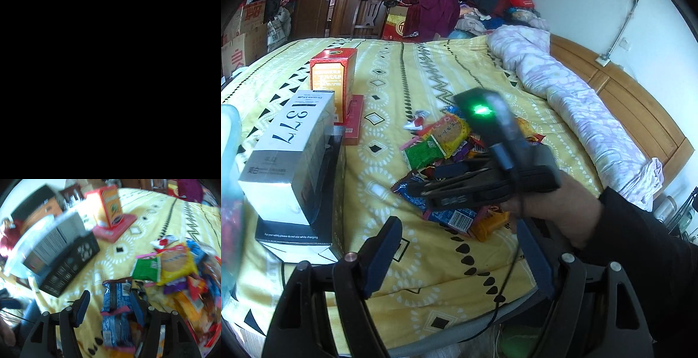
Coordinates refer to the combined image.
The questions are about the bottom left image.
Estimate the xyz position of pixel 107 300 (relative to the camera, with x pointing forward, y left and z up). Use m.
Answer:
(0.138, 0.005, -0.051)

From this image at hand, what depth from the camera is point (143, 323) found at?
0.062 metres

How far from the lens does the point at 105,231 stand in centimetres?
26.2

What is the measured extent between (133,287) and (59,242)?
18.6 cm

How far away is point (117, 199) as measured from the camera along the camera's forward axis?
0.619 ft

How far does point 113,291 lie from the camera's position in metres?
0.149

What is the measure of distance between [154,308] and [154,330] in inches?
1.24

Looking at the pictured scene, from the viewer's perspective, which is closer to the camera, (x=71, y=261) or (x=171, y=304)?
(x=171, y=304)

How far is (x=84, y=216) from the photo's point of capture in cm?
39.9

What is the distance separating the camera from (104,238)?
0.251m

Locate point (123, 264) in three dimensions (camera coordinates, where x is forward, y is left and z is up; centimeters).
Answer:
(20.3, -3.2, 1.5)

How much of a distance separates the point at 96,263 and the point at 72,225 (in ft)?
0.377

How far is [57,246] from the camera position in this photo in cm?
15.2

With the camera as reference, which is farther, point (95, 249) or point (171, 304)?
point (95, 249)

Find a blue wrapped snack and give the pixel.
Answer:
(116,297)

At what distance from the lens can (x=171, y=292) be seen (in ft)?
0.380

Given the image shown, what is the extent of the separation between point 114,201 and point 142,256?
0.183 meters

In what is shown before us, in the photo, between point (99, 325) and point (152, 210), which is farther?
point (152, 210)

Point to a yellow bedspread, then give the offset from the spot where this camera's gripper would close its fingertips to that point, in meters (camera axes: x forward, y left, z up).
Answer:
[107, 256], offset (0.095, 0.008, 0.075)
